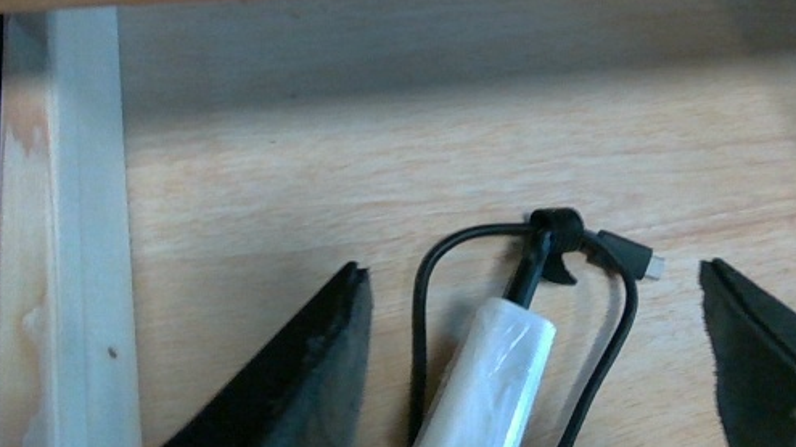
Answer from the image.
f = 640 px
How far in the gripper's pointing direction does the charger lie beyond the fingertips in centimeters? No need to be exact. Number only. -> 4
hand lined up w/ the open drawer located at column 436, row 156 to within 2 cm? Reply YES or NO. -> NO.
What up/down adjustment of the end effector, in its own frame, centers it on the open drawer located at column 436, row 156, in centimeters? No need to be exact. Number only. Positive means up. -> -6
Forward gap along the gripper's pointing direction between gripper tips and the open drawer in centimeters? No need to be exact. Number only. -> 14
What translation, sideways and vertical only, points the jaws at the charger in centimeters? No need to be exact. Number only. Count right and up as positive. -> [-1, -7]
